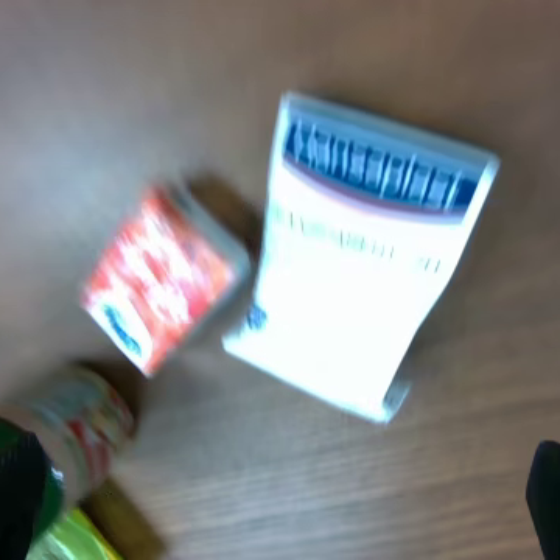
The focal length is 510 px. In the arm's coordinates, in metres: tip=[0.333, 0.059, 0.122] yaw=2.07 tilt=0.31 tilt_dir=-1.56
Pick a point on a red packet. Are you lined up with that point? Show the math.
Red packet: at (175, 262)
Spot straight below the gripper: (363, 294)
Offset right in the picture ≈ -0.081 m
Offset up in the picture ≈ 0.006 m
Picture right, in the arm's axes = (cos(yaw), sin(yaw)) = (cos(2.07), sin(2.07)) = (-0.479, 0.878)
Picture up, in the arm's axes = (-sin(yaw), cos(yaw)) = (-0.878, -0.479)
Move = offset right × picture right + offset up × picture up = -0.081 × (-0.479, 0.878) + 0.006 × (-0.878, -0.479) = (0.034, -0.074) m
Goal = tip + move = (0.333, 0.059) + (0.034, -0.074) = (0.367, -0.015) m
Length of the move = √(0.034² + (-0.074)²) = 0.081 m
Lined up (within 0.02 m)? 0.081 ≥ 0.02, so no
